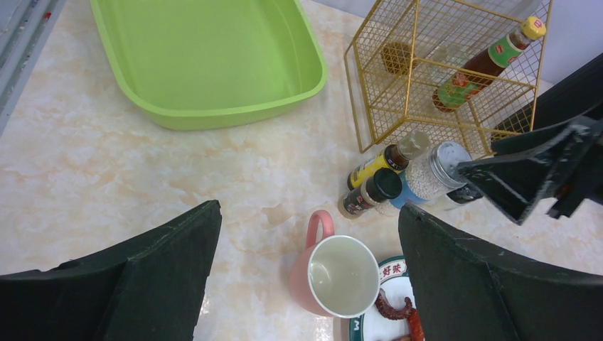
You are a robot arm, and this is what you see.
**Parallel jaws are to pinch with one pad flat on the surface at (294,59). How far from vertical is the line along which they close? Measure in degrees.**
72°

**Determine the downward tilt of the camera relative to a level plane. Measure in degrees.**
60°

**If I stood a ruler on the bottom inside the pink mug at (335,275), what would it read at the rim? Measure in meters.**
0.099m

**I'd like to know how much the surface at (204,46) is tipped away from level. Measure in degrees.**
1°

